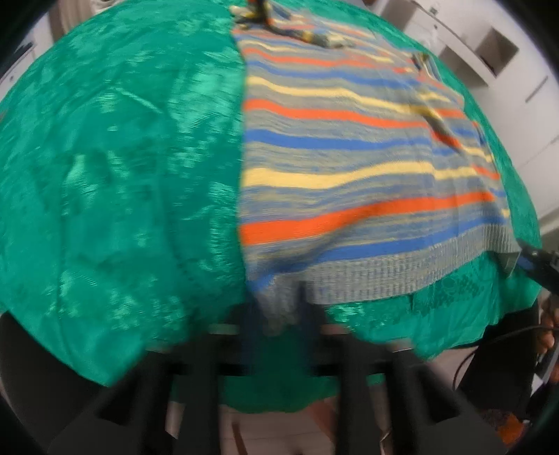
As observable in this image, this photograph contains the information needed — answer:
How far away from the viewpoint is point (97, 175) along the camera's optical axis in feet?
0.311

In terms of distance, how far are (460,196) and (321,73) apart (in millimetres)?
167

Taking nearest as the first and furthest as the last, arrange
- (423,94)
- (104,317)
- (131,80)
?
1. (104,317)
2. (131,80)
3. (423,94)

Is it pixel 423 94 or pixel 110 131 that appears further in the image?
pixel 423 94

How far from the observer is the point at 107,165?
97 millimetres

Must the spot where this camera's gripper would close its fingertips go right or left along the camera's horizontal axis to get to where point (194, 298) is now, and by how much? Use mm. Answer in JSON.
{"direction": "left", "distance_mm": 42}

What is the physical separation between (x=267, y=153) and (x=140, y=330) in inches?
4.76

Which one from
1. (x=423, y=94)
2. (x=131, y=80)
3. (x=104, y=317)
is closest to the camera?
(x=104, y=317)

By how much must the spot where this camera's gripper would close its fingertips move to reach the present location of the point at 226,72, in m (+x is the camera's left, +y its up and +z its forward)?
(0.040, 0.163, 0.004)

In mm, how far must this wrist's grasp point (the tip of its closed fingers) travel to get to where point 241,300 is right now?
33

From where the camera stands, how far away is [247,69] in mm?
138

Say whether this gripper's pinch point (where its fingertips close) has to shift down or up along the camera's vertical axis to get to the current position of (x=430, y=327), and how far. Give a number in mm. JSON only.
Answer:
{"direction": "down", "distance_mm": 37}

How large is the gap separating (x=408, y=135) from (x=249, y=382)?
0.698 ft

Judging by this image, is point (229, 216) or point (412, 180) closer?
point (229, 216)

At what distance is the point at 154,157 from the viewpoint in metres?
0.105

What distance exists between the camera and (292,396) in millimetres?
101

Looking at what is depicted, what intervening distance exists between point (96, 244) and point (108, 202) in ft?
0.082

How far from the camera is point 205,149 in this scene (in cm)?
11.3

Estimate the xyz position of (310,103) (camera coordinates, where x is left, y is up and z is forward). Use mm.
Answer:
(-24, 92, 134)

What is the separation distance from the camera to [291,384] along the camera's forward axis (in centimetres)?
10.2

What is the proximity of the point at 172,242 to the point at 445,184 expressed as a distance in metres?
0.206

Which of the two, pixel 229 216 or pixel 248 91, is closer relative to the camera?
pixel 229 216

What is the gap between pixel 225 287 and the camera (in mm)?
104

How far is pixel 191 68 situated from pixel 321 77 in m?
0.110

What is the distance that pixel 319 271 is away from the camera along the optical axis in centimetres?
10.9

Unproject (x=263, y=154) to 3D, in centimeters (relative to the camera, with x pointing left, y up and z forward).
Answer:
(0.8, 4.3, 11.3)

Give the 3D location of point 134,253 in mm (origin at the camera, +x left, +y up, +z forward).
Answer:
(74, -11, 95)
